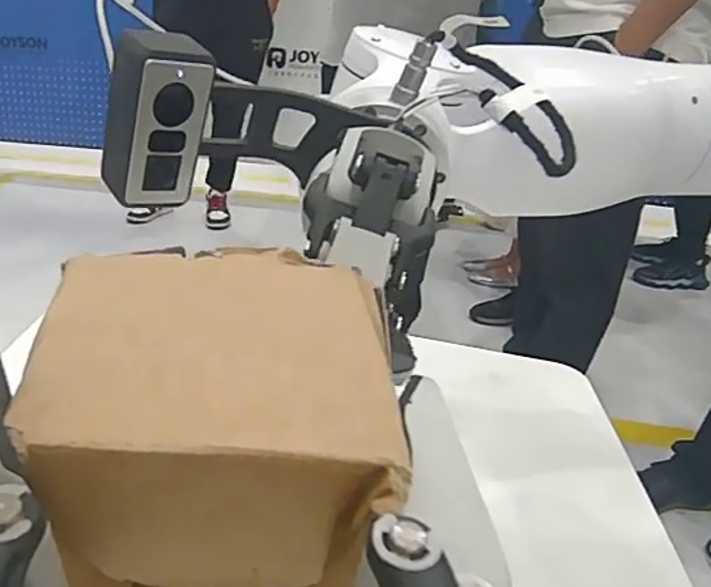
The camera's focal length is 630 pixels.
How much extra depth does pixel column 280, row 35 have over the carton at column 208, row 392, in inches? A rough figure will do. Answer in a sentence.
Compared with the carton at column 208, row 392, pixel column 280, row 35 is farther from the lens by 108 inches.

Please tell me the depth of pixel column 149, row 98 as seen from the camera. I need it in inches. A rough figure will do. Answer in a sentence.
The distance between the lens and pixel column 149, row 98 is 10 inches.

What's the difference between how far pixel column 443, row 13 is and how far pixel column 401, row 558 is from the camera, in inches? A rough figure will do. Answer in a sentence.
The difference in camera distance, pixel column 443, row 13 minus pixel column 401, row 558, is 52 inches.

